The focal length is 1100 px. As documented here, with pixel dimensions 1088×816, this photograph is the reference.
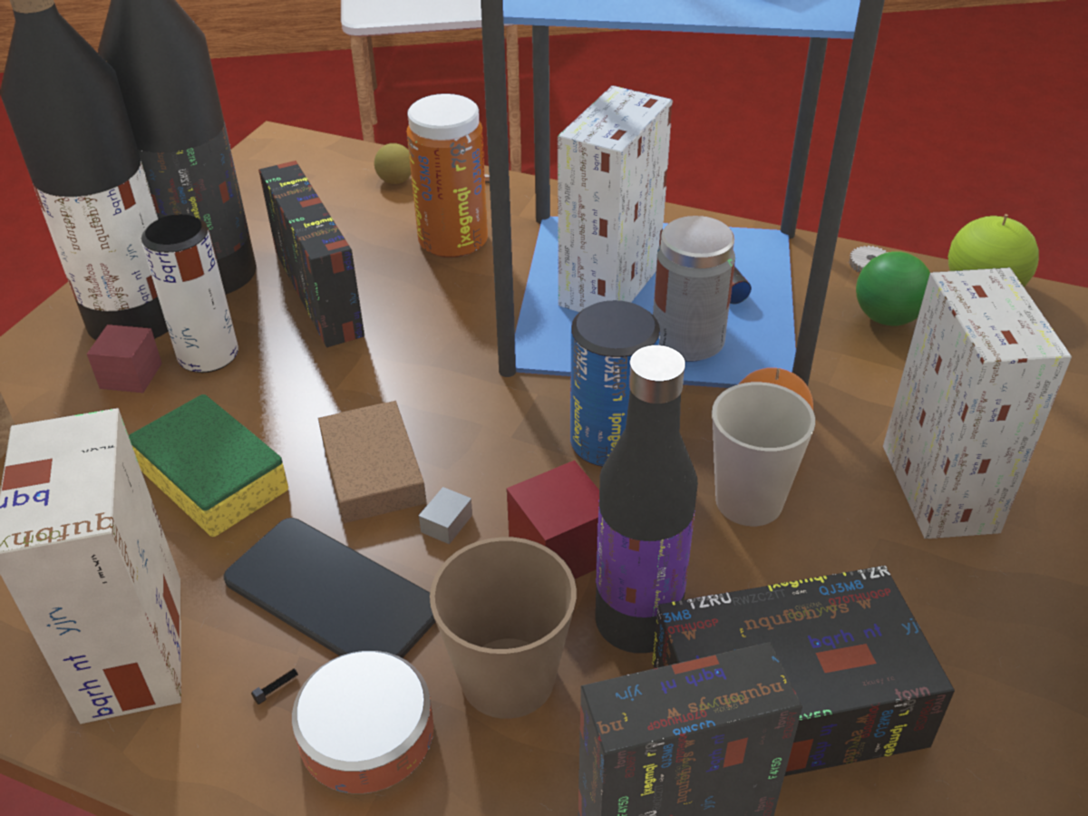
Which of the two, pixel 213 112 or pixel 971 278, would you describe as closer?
pixel 971 278

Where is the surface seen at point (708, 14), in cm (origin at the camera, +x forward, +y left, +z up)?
(75.2, -11.2, 26.7)

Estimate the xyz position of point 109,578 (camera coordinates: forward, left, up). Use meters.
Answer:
(0.632, 0.249, -0.098)

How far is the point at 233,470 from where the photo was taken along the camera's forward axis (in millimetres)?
831

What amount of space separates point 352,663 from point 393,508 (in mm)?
164

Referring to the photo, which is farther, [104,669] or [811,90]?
[811,90]

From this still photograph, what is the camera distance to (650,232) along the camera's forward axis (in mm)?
1016

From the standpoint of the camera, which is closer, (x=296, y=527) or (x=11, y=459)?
(x=11, y=459)

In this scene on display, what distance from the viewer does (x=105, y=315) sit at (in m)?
0.976

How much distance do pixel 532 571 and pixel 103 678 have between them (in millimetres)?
275

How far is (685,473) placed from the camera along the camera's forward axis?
2.152 feet

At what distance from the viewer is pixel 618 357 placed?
2.615ft

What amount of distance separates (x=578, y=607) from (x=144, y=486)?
30.5 centimetres

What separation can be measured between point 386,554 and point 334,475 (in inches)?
3.01

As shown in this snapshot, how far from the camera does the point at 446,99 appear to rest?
3.403 feet

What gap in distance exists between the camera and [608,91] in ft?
3.178

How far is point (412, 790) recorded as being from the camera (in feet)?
2.216
